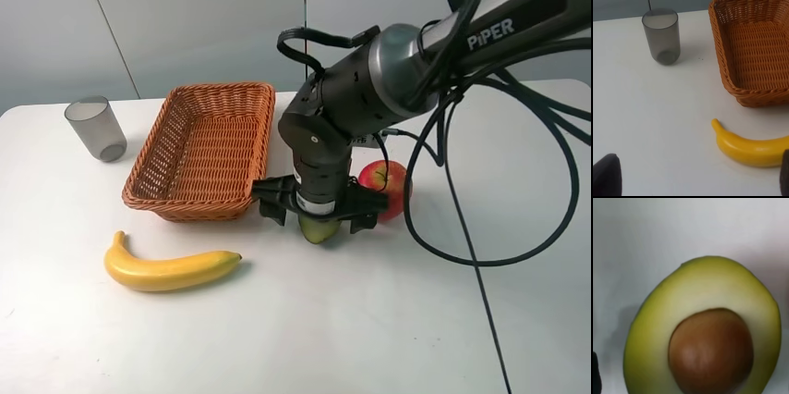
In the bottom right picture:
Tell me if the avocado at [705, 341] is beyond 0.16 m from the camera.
No.
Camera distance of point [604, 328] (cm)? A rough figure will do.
14 cm or so.
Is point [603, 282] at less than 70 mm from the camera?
No.
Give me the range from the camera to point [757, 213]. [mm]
Depth: 129 mm.
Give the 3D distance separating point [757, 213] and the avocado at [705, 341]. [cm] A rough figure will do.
I get 7 cm.
